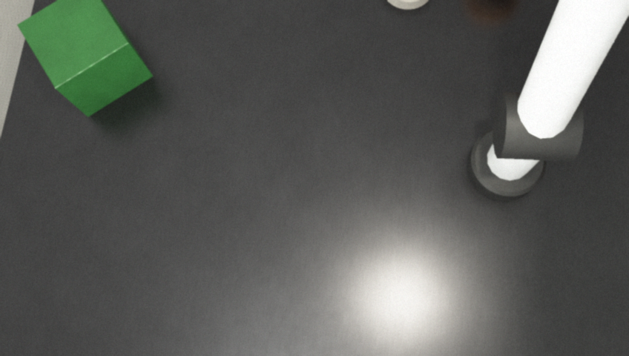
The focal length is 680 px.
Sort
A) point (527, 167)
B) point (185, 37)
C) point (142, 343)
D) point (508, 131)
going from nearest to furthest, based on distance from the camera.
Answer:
point (508, 131), point (527, 167), point (142, 343), point (185, 37)

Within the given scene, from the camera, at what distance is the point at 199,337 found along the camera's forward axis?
31.12 inches

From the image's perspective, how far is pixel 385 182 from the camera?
0.823 meters

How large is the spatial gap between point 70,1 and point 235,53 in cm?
20.4

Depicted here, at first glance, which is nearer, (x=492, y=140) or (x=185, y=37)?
(x=492, y=140)

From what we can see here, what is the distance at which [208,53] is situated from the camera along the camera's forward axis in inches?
34.49

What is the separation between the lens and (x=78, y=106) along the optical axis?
0.828 meters

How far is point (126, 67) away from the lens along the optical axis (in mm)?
817

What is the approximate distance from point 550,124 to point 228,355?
43.4 centimetres

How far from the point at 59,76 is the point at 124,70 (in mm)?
79

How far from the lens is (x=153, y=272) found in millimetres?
812

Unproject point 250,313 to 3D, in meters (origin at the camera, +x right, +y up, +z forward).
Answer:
(-0.074, -0.157, 0.794)

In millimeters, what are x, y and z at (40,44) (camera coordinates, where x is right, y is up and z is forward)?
(-313, 153, 781)

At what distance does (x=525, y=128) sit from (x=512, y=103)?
0.027 meters

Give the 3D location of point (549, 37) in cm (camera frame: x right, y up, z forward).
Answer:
(18.7, 11.2, 54.5)

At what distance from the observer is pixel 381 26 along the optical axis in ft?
2.861

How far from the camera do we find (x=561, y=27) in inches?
20.49

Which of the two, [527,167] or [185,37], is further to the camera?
[185,37]

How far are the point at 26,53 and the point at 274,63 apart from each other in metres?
0.324

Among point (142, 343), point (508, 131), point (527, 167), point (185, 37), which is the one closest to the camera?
point (508, 131)

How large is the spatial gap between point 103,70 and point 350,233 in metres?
0.345

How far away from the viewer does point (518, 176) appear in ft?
2.508
